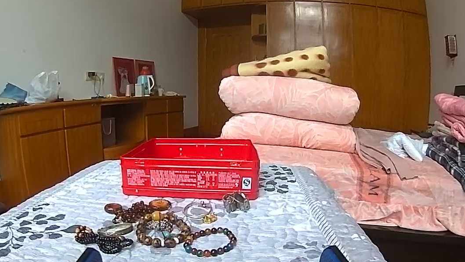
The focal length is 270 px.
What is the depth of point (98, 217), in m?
0.386
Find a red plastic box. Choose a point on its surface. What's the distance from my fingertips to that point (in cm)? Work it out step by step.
Where the fingertips would meet: at (213, 246), depth ≈ 12.9 cm
Red plastic box: at (202, 168), depth ≈ 45.3 cm
Ahead = object depth − fingertip depth = 45.3 − 12.9 = 32.4 cm
Right of the fingertips ≈ -1.5 cm
Down from the fingertips ≈ -4.2 cm
Distance = √(ahead² + right² + down²) = √(32.4² + (-1.5)² + (-4.2)²) = 32.7 cm
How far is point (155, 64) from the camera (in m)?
3.386
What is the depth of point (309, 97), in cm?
109.0
